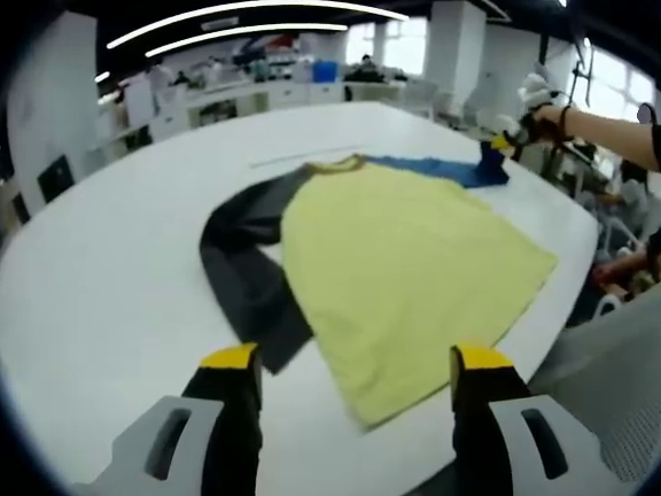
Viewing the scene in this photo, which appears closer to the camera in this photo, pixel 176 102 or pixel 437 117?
pixel 176 102

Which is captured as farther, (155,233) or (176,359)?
(155,233)

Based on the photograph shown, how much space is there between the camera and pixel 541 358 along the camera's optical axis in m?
0.165

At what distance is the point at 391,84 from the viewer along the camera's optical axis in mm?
2282

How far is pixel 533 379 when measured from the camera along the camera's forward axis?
15.1cm

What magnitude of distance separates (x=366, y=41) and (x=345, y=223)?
246.35 inches

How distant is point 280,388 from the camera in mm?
177

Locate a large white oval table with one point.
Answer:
(103, 286)

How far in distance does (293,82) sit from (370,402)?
2.985 meters

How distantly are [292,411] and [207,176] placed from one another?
485mm

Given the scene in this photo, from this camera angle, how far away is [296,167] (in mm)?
480

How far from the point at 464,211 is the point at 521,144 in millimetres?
209

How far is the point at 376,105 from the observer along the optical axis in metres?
1.053

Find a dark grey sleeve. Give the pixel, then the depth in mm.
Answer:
(247, 269), 264 mm

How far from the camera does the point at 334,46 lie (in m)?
4.348

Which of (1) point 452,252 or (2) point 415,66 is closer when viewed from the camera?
(1) point 452,252

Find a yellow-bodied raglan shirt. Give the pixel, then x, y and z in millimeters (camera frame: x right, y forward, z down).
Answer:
(407, 269), at (88, 267, 24)

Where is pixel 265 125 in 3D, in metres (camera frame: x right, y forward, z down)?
(-0.233, 0.752, -0.420)

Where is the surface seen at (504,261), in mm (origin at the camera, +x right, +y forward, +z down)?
(233, 269, 19)

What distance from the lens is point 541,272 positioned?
0.249 meters
